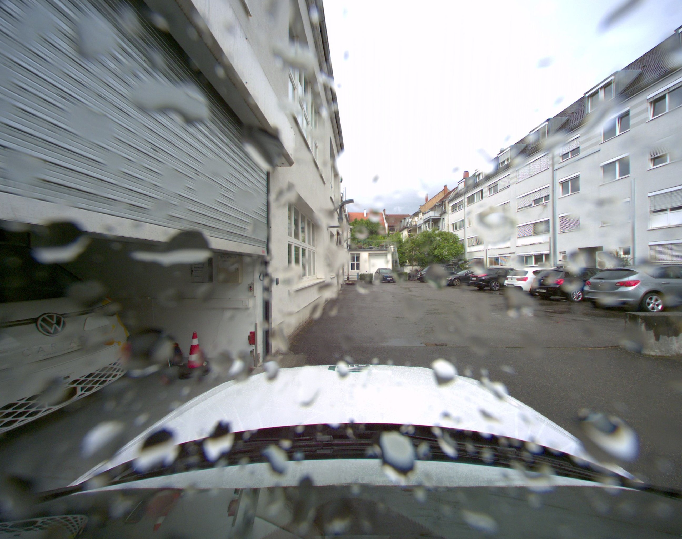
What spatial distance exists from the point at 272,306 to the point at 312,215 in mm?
4751

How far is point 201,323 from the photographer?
13.2 ft

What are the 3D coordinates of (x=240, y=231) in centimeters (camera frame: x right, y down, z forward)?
(-128, -43, 312)

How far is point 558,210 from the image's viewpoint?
22689mm

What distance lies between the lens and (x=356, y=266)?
33.8 m

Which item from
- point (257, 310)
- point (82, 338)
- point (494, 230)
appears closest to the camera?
point (82, 338)

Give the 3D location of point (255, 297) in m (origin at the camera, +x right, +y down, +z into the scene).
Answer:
(-1.42, 0.46, 4.02)

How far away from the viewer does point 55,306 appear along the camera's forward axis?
244cm

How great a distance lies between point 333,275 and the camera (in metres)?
13.4

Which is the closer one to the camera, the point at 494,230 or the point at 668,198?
the point at 668,198

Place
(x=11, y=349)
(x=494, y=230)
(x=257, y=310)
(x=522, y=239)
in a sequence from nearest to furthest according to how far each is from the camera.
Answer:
1. (x=11, y=349)
2. (x=257, y=310)
3. (x=522, y=239)
4. (x=494, y=230)

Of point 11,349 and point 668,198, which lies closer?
point 11,349

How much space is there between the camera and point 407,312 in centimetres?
832

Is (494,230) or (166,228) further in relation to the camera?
(494,230)

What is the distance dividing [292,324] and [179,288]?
2.24 meters

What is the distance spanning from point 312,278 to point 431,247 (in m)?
32.3

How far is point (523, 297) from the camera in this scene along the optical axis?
40.9ft

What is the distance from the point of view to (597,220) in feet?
63.4

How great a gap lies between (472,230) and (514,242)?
9024 mm

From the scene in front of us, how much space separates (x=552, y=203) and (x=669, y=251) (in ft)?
30.8

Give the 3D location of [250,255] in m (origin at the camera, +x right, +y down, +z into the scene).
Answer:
(-1.31, -0.17, 3.49)

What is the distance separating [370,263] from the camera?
111 ft

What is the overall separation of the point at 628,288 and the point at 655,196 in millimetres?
14043
